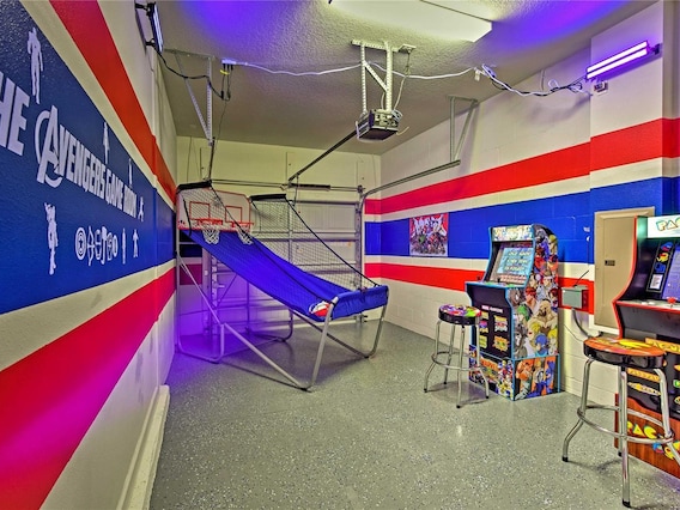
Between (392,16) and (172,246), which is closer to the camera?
(392,16)

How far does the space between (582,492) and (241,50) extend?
411cm

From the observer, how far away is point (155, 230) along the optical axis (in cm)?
264

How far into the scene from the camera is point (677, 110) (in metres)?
2.71

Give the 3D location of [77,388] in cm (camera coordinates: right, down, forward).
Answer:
(-79, 40, 102)

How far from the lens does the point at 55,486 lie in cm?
87

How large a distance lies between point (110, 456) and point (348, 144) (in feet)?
18.2

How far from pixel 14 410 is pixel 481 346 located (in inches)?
143

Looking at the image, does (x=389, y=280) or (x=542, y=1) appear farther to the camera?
(x=389, y=280)

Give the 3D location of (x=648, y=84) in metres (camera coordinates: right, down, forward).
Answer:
(2.33, -1.29, 2.76)

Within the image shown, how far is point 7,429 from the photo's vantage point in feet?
2.10

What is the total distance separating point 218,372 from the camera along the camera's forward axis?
12.6ft

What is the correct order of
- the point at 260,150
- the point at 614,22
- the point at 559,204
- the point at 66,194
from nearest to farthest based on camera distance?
the point at 66,194 → the point at 614,22 → the point at 559,204 → the point at 260,150

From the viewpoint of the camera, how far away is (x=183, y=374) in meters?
3.79

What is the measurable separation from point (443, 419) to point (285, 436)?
1.27 meters

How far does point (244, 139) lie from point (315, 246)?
7.11ft

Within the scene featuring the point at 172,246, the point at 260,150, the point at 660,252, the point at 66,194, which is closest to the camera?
the point at 66,194

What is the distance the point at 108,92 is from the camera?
4.57 ft

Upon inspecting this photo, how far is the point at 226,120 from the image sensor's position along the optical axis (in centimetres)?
486

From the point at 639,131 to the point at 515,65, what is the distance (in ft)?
4.38

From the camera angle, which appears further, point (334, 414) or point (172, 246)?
point (172, 246)

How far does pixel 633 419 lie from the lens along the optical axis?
244 cm

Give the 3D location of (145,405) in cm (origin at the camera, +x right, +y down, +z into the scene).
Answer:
(-129, 99, 227)
